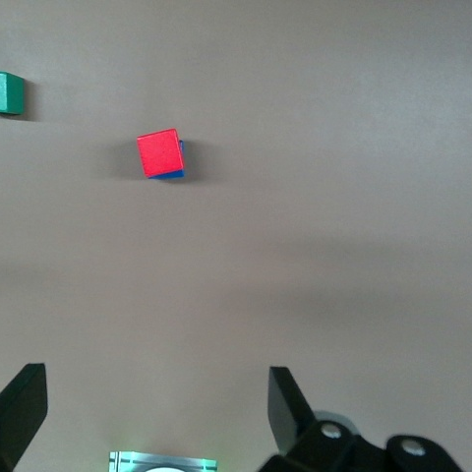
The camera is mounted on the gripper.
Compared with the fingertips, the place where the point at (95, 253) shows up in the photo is higher.
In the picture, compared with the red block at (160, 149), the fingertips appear lower.
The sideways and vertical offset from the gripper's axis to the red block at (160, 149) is 0.7 inches to the left and 5.1 inches up.
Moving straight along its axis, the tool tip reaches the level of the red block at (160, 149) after 12.3 inches.
